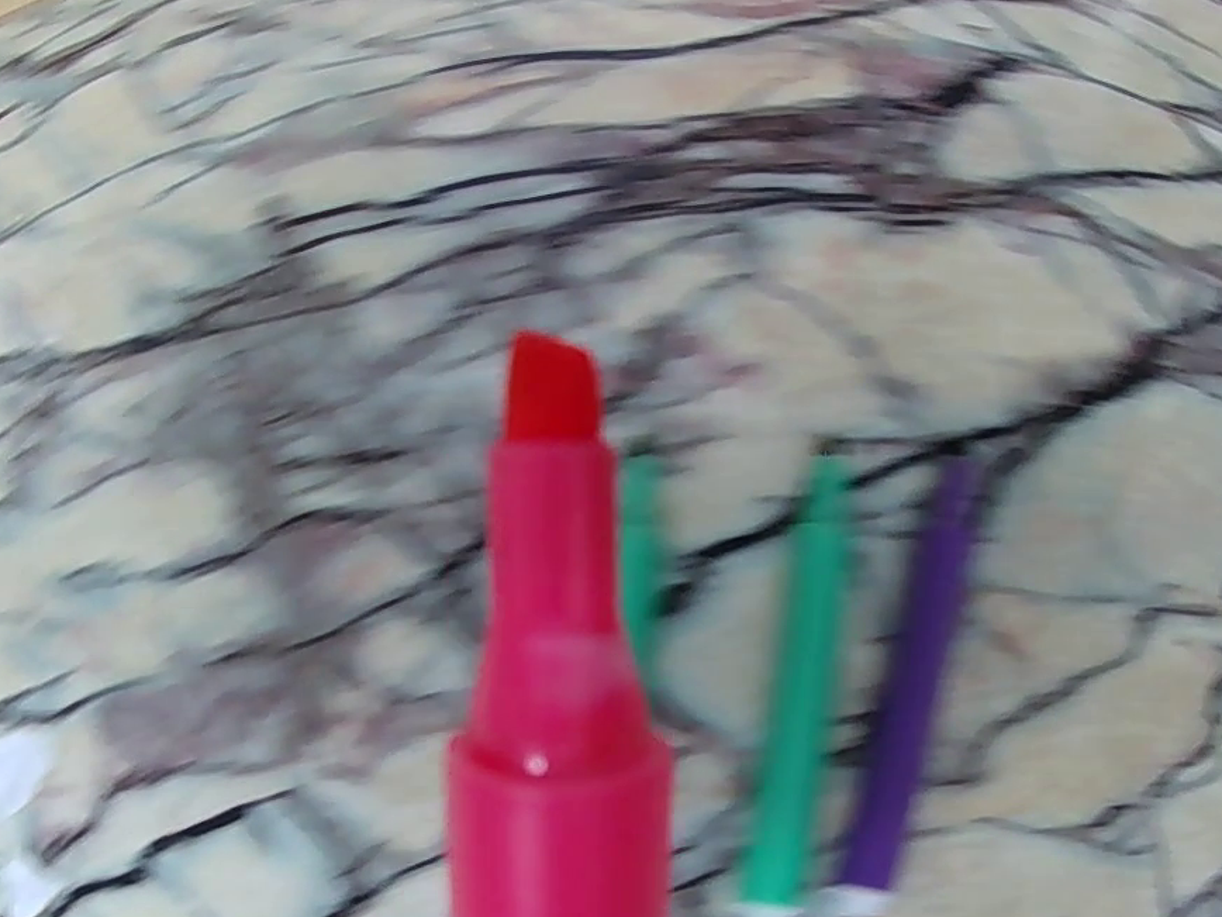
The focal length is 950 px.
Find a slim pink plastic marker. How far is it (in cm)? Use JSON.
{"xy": [561, 766], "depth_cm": 5.1}
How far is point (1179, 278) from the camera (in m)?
0.254
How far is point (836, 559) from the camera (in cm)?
22.2
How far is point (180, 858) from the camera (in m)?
0.222
